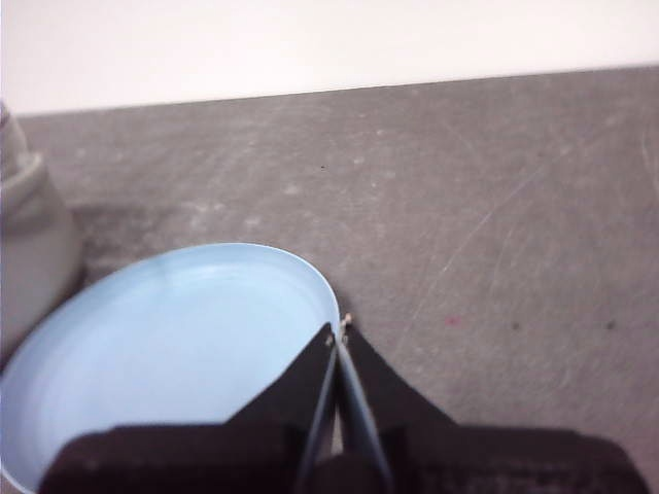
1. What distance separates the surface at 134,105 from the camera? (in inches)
32.7in
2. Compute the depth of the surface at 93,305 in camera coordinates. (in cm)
32.9cm
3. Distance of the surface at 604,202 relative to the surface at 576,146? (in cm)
11.3cm
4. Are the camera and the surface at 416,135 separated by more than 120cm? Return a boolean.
false
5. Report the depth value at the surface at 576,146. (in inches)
18.6in
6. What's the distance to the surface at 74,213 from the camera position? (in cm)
49.6cm
